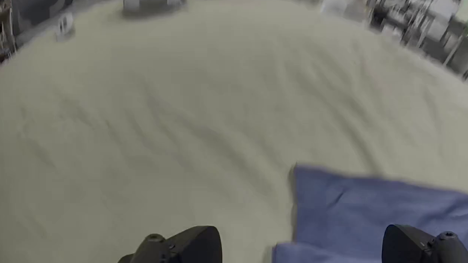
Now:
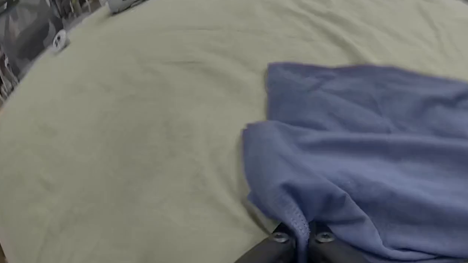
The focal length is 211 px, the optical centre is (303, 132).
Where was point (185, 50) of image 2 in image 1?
[205, 113]
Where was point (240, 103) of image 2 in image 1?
[266, 205]
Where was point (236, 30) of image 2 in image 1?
[259, 101]
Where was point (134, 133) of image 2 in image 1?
[150, 212]
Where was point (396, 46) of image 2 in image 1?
[404, 148]
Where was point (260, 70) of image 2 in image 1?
[284, 165]
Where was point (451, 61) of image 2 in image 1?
[447, 164]
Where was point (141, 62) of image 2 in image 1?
[154, 110]
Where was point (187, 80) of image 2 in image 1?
[208, 159]
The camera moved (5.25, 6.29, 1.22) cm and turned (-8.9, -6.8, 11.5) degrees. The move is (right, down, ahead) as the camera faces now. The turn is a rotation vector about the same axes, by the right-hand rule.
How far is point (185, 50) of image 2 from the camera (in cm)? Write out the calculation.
Match in image 1: (205, 113)
Lens distortion: too large to triangulate
Estimated depth ≈ 21.9 cm
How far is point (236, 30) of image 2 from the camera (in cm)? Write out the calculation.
Match in image 1: (259, 101)
Lens distortion: too large to triangulate
Estimated depth ≈ 24.9 cm
